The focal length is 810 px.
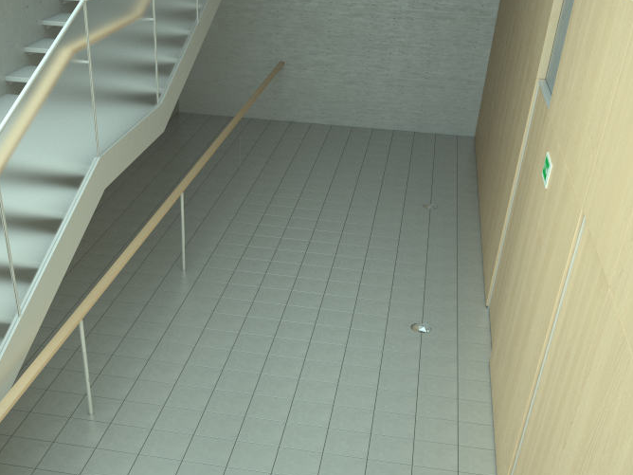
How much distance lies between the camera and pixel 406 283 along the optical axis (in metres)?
8.43

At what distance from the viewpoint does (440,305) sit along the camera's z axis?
8.02 m

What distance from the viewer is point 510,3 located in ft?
36.1

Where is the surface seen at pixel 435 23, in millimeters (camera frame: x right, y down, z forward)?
(1669, -2919, 13011)

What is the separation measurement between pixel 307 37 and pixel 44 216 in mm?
8623

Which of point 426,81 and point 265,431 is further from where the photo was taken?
point 426,81

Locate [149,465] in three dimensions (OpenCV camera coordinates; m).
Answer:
(-1.16, 1.55, 5.39)

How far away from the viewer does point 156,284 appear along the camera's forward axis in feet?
26.5

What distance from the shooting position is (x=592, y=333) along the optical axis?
3.85 meters

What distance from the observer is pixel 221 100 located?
45.2 ft

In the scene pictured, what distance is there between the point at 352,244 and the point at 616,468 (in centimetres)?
644

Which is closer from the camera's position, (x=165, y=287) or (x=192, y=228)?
(x=165, y=287)

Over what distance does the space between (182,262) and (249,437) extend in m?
2.99

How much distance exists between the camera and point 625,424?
2.96 meters

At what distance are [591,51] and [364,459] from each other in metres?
2.84

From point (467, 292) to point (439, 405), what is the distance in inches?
85.1

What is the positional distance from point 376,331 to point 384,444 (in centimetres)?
175

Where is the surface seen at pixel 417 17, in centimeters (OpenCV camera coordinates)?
(141, -300, 1301)

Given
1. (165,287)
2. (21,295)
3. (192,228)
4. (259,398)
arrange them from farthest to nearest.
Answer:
(192,228), (165,287), (259,398), (21,295)

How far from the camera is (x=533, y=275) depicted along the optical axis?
5.59 m

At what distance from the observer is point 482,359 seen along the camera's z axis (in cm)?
709

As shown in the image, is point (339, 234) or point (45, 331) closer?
point (45, 331)

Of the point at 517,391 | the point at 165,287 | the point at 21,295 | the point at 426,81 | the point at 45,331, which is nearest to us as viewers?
the point at 21,295
